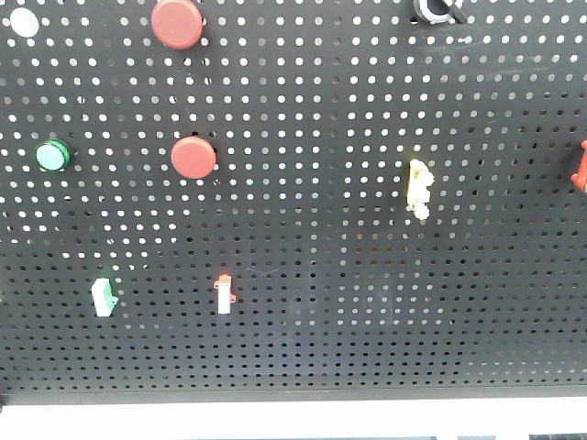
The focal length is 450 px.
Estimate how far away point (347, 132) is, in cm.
41.5
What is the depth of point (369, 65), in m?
0.39
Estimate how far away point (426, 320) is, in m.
0.51
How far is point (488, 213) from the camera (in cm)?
45.9
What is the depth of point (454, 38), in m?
0.38
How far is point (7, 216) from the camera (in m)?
0.44
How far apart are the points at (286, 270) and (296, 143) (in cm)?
14.0
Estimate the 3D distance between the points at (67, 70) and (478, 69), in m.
0.35
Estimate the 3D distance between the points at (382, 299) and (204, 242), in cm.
20.3
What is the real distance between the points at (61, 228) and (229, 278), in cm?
17.5
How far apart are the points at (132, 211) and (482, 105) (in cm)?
34.5
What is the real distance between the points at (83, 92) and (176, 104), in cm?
8.0
